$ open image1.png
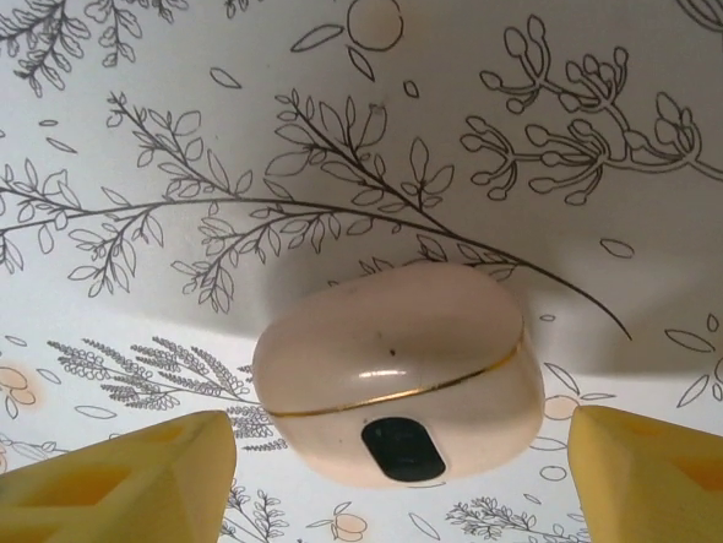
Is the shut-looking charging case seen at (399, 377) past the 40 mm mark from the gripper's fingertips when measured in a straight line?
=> no
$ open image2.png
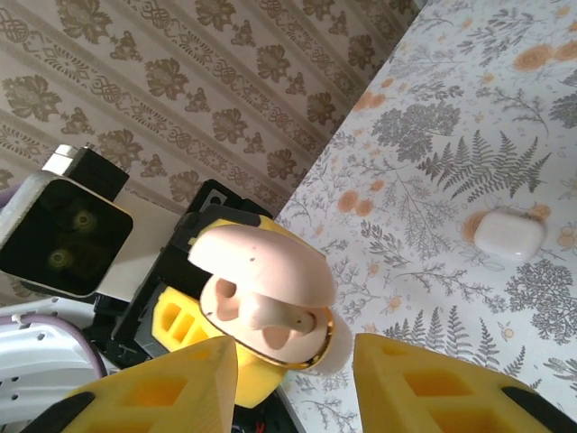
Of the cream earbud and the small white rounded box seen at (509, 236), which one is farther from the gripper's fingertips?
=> small white rounded box
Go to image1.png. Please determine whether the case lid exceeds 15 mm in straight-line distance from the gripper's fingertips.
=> yes
